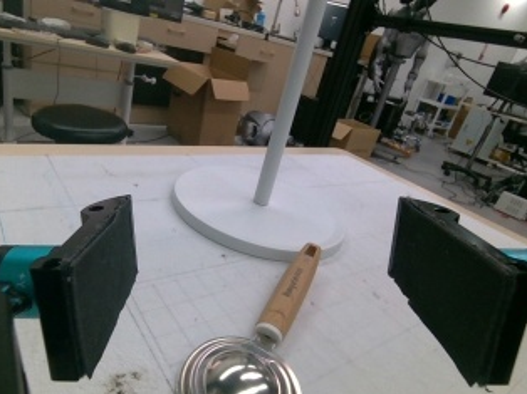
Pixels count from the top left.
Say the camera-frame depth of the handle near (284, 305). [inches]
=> 11
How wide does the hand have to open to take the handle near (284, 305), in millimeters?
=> 22
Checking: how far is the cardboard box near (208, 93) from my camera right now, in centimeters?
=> 232
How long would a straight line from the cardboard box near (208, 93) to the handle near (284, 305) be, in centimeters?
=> 220
